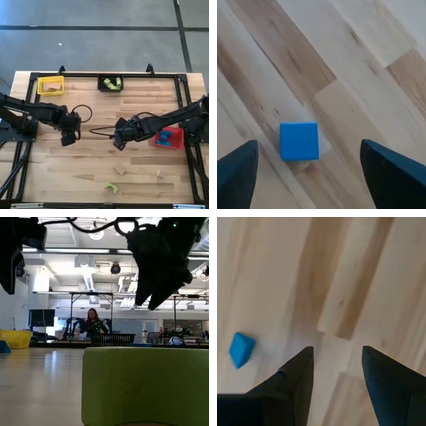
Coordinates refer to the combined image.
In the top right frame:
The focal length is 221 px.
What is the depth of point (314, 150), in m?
0.174
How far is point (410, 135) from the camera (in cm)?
20.7
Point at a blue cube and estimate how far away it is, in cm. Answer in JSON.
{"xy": [299, 141], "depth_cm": 17.5}
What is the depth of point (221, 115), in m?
0.208
